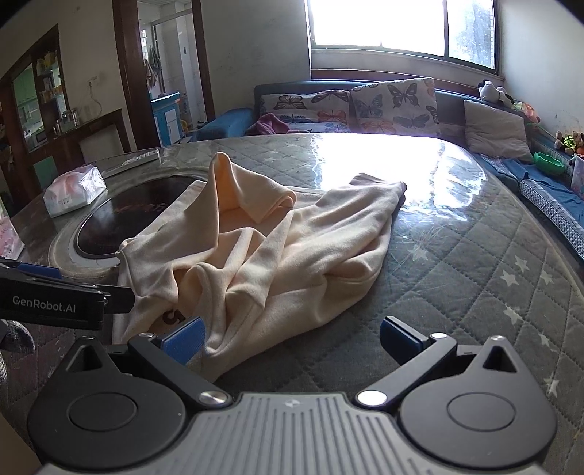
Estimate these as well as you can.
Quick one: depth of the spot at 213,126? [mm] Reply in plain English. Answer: Looking through the camera, the spot at 213,126 is about 1281mm away.
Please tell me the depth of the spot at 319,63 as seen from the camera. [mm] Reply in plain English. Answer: The estimated depth of the spot at 319,63 from the camera is 2029mm.
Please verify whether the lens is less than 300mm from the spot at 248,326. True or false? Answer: true
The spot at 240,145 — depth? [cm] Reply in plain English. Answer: The spot at 240,145 has a depth from the camera of 55.5cm.
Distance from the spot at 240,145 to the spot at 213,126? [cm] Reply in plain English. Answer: The 3D distance between the spot at 213,126 and the spot at 240,145 comes to 89.6cm.
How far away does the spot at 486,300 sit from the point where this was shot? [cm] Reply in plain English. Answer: In this image, the depth of the spot at 486,300 is roughly 19.0cm.
